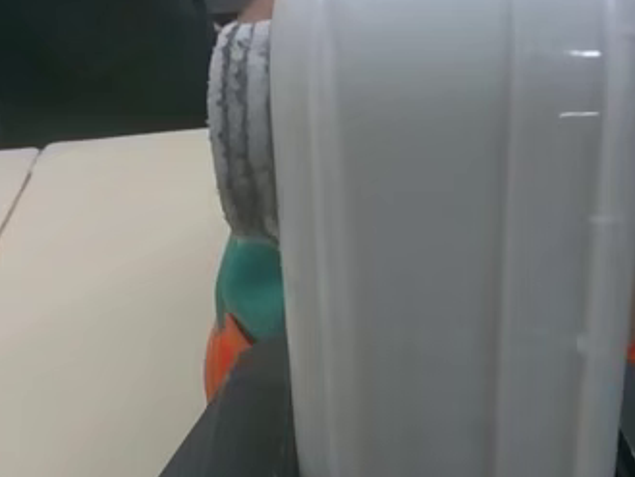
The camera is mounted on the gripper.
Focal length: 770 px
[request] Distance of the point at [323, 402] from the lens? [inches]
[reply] 2.4 inches
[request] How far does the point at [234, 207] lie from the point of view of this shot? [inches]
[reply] 2.7 inches
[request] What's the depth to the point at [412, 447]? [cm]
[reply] 6.0 centimetres
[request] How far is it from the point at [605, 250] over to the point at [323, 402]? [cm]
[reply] 2.5 centimetres
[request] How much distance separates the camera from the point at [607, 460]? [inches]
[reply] 2.4 inches
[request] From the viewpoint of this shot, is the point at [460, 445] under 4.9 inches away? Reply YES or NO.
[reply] YES
